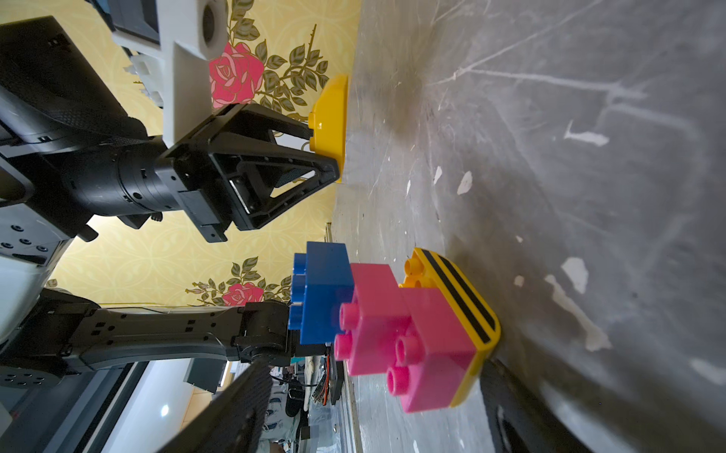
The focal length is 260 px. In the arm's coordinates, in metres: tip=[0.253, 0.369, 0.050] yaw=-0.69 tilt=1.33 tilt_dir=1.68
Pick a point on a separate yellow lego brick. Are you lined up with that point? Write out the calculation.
Separate yellow lego brick: at (432, 271)
Spot straight below the gripper: (373, 373)
Gap right in the picture ~ 0.000 m
Gap up in the picture ~ 0.038 m
Picture right, in the arm's axes = (cos(yaw), sin(yaw)) = (cos(-0.69), sin(-0.69)) = (0.771, -0.637)
Picture up, in the arm's axes = (-sin(yaw), cos(yaw)) = (0.637, 0.771)
Move = gap right * picture right + gap up * picture up = 0.000 * (0.771, -0.637) + 0.038 * (0.637, 0.771) = (0.024, 0.029) m
New position = tip + move = (0.253, 0.369) + (0.024, 0.029) = (0.277, 0.398) m
Distance to move = sqrt(0.024**2 + 0.029**2) = 0.038 m
Lined up (within 0.02 m)? 0.038 >= 0.02, so no
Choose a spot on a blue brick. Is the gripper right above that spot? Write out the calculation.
Blue brick: at (329, 291)
Spot straight below the gripper: (373, 373)
Gap right in the picture ~ 0.002 m
Gap up in the picture ~ 0.028 m
Picture right, in the arm's axes = (cos(yaw), sin(yaw)) = (cos(-0.69), sin(-0.69)) = (0.771, -0.637)
Picture up, in the arm's axes = (-sin(yaw), cos(yaw)) = (0.637, 0.771)
Move = gap right * picture right + gap up * picture up = 0.002 * (0.771, -0.637) + 0.028 * (0.637, 0.771) = (0.019, 0.020) m
New position = tip + move = (0.253, 0.369) + (0.019, 0.020) = (0.272, 0.389) m
Distance to move = sqrt(0.019**2 + 0.020**2) = 0.028 m
Lined up (within 0.02 m)? 0.028 >= 0.02, so no
